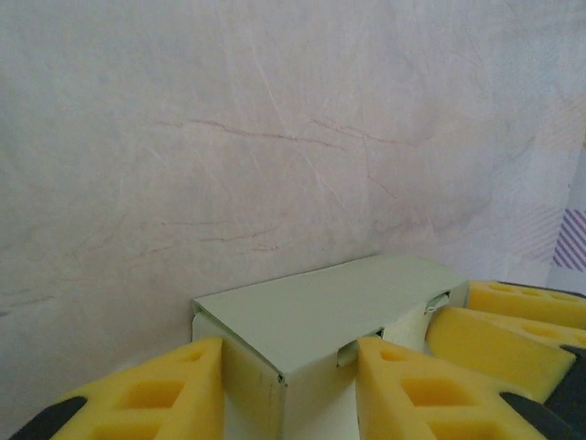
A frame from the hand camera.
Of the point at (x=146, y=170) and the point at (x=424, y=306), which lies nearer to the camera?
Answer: Should be the point at (x=146, y=170).
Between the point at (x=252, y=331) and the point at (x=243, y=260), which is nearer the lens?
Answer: That would be the point at (x=252, y=331).
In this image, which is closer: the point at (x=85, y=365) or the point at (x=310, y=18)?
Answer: Should be the point at (x=85, y=365).
